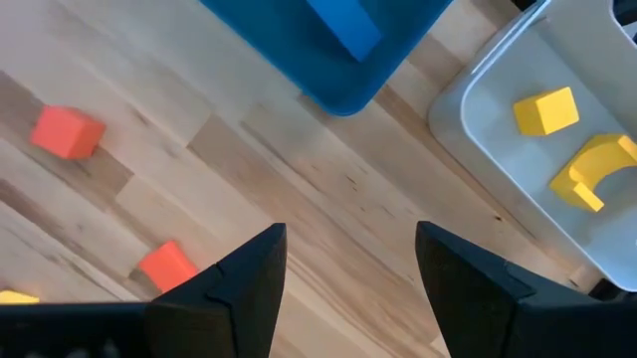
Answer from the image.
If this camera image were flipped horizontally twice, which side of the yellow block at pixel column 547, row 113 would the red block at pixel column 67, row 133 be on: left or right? left
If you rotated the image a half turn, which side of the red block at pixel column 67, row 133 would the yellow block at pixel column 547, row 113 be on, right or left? left
